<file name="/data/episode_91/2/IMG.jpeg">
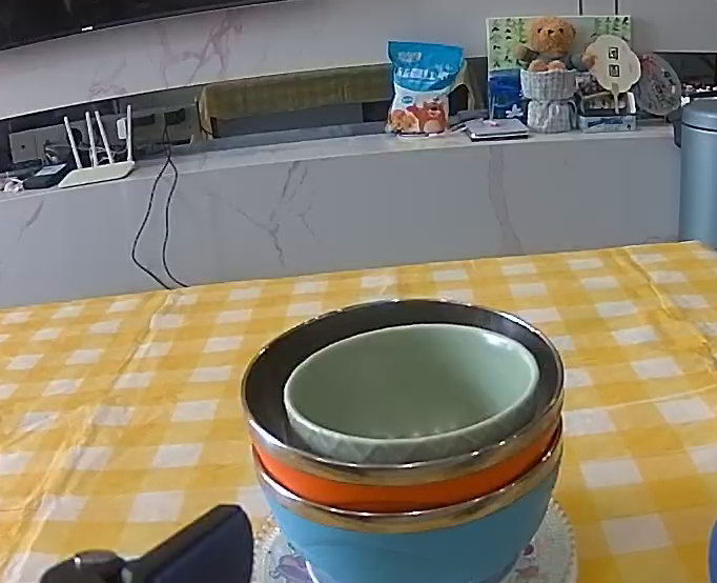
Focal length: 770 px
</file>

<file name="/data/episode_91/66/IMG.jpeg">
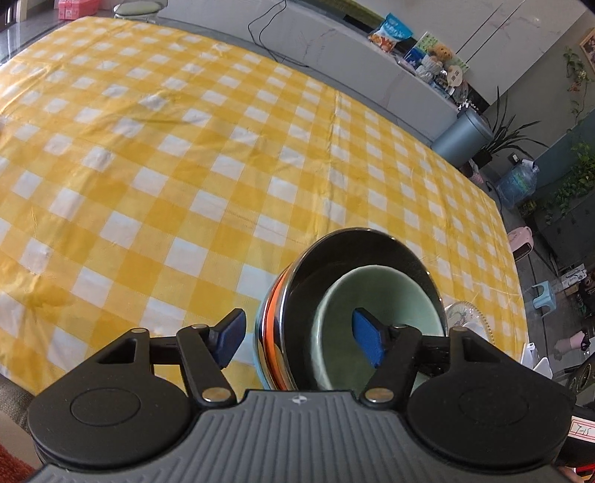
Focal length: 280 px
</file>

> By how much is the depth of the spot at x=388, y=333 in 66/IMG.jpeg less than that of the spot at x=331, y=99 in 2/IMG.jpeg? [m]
1.96 m
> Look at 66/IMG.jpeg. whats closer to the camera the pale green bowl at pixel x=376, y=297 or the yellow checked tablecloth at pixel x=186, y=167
The pale green bowl
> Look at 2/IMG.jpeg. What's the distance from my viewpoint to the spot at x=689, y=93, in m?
About 1.87 m
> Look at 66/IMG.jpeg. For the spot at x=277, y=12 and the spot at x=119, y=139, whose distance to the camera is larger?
The spot at x=277, y=12
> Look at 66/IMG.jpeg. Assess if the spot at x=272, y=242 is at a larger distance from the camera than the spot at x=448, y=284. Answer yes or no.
No
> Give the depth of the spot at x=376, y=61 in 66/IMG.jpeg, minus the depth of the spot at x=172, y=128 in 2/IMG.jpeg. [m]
-0.80 m
